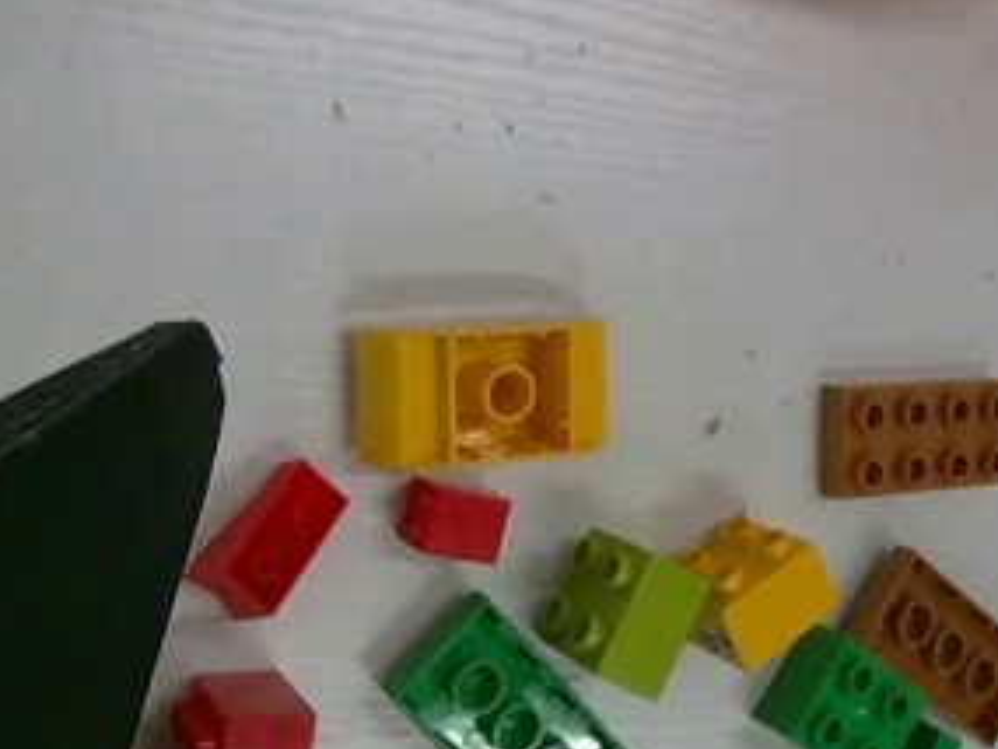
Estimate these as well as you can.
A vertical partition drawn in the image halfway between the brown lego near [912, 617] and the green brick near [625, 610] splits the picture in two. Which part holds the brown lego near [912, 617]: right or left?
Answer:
right
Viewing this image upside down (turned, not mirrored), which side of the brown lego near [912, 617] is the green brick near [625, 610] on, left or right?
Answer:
right
